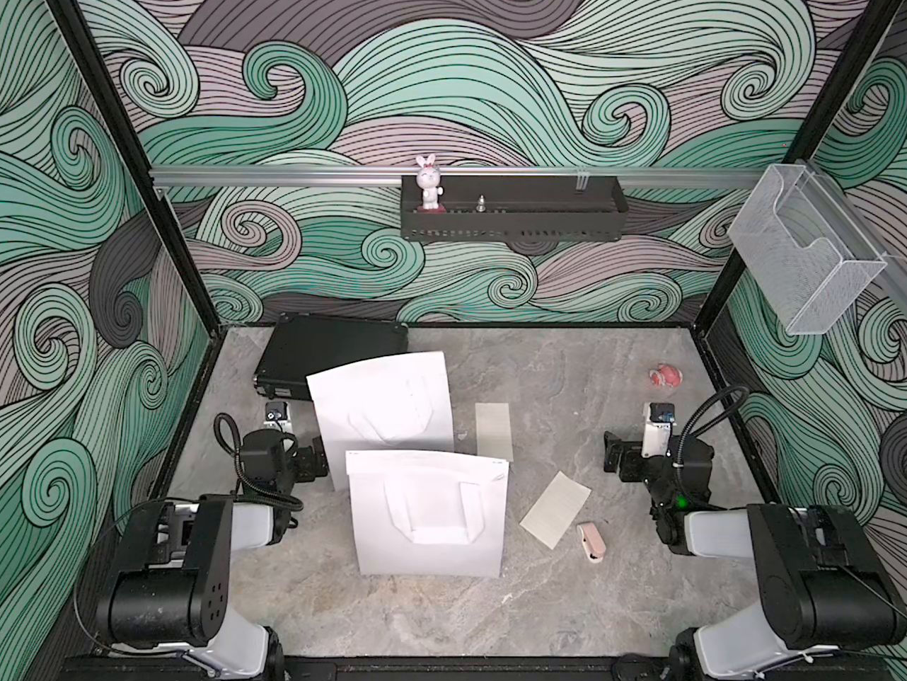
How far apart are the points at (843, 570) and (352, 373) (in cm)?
65.4
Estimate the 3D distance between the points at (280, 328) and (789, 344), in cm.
104.0
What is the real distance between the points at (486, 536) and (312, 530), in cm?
32.8
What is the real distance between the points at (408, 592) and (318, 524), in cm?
20.4
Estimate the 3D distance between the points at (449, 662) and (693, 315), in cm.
96.6
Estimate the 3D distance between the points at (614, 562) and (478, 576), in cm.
23.4
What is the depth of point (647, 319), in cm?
127.7
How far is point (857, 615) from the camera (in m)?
0.444
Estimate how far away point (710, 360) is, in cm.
123.6
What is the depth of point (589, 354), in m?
1.187
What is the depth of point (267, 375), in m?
1.061
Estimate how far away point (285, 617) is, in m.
0.817
